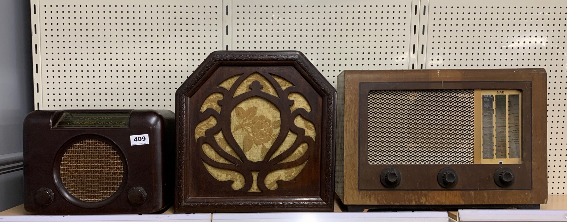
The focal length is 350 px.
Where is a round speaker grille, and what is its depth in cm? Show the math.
Location: (91, 170)
Endpoints: (59, 165), (122, 175)
Size in pixels = √((122 - 59)² + (175 - 165)²) = 64 px
Real size ≈ 12.5 cm
Depth = focal length × real size / size in pixels = 350 × 12.5 / 64 = 68.4 cm
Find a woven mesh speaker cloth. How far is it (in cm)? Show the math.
Location: (421, 127)
Endpoints: (368, 128), (473, 126)
Size in pixels = √((473 - 368)² + (128 - 126)²) = 105 px
Real size ≈ 21.4 cm
Depth = focal length × real size / size in pixels = 350 × 21.4 / 105 = 71.3 cm
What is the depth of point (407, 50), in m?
0.919
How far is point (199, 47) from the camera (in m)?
0.913
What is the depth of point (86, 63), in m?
0.906
